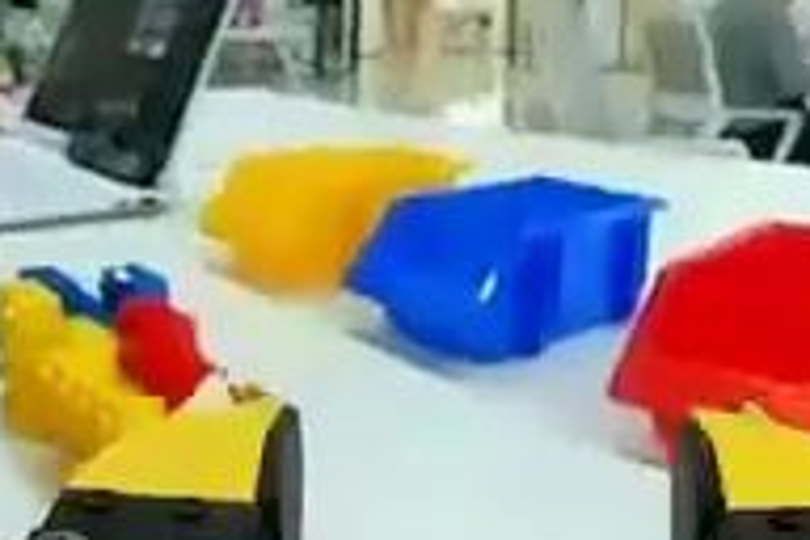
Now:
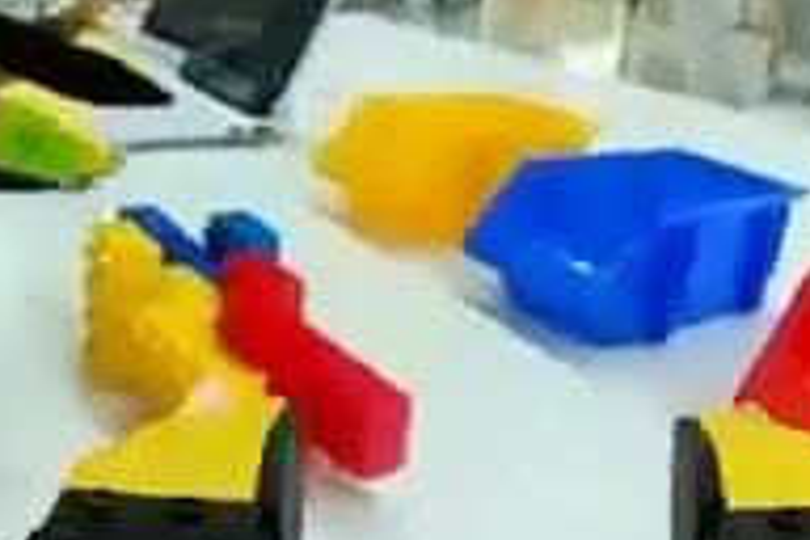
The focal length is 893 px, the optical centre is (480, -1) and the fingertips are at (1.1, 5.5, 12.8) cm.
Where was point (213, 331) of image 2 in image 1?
[117, 370]
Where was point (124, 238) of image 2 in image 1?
[26, 296]
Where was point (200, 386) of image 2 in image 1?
[120, 422]
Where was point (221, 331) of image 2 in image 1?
[125, 369]
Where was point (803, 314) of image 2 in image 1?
[660, 308]
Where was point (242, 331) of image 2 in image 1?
[144, 368]
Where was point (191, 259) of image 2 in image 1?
[90, 310]
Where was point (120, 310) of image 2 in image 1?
[28, 359]
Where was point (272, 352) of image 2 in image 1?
[171, 383]
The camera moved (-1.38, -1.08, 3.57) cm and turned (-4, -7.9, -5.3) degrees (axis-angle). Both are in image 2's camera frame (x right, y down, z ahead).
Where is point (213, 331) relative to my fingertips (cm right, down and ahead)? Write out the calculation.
Match in image 1: (117, 370)
Lens distortion: too large to triangulate
Depth by eye: about 30.4 cm
Right of the camera: about -9.9 cm
Down from the camera: about 12.3 cm
From the fingertips = (right, down, depth) - fingertips = (-9.9, 12.3, 30.4) - (1.1, 5.5, 12.8) = (-11.0, 6.8, 17.6) cm
Is that point where the fingertips would close? no
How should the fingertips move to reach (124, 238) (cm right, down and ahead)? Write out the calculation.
Match in image 1: (26, 296)
Lens distortion: too large to triangulate
Depth by eye: about 33.7 cm
Right of the camera: about -14.6 cm
Down from the camera: about 9.8 cm
From the fingertips = (right, down, depth) - fingertips = (-14.6, 9.8, 33.7) - (1.1, 5.5, 12.8) = (-15.7, 4.3, 20.9) cm
Is that point where the fingertips would close? no
